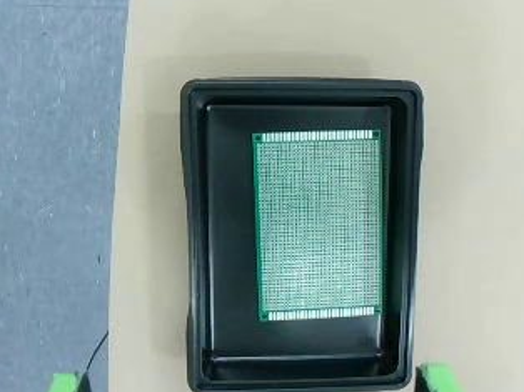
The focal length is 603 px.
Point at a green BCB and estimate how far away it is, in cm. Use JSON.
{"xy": [319, 223], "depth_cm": 37.1}
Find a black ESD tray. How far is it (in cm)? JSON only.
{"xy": [217, 356], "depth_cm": 38.0}
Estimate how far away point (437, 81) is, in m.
0.37
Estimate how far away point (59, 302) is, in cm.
126.6
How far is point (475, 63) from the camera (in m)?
0.36
